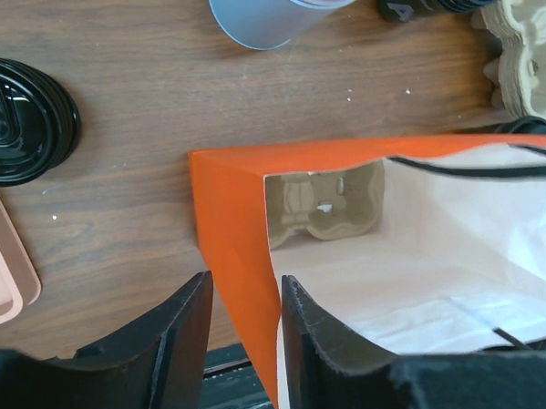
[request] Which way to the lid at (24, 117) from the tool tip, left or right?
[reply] I'm going with left.
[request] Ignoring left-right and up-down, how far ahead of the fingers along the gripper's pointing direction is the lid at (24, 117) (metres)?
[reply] Approximately 0.151 m.
